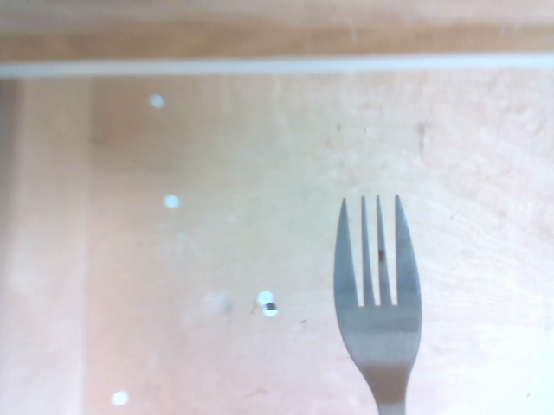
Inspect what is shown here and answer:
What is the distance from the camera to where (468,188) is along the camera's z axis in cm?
32.4

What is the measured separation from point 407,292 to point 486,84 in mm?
138

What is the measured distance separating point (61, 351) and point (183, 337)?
0.223 feet

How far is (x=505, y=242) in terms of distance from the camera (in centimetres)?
32.0

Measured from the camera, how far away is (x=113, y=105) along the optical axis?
1.098 ft

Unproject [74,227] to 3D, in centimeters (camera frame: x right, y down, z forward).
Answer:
(-11.7, 1.4, 30.4)

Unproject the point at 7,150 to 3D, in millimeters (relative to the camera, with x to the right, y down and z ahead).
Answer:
(-123, -24, 241)

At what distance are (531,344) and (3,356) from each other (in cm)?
28.3

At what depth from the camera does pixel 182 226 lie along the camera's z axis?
326mm

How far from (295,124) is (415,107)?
7.6 centimetres

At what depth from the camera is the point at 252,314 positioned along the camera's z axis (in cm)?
31.9

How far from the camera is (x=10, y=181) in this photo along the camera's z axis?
0.789 ft

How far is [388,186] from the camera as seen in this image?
0.325 m

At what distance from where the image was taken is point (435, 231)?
322 mm

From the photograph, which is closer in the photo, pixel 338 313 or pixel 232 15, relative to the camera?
pixel 232 15

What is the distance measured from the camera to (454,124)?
0.328 m

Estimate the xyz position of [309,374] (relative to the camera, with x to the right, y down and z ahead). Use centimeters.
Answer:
(1.9, 10.3, 31.5)

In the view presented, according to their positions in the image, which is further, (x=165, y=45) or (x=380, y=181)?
(x=380, y=181)

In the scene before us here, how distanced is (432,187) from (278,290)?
11.4 cm

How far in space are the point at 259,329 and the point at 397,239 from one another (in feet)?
0.331
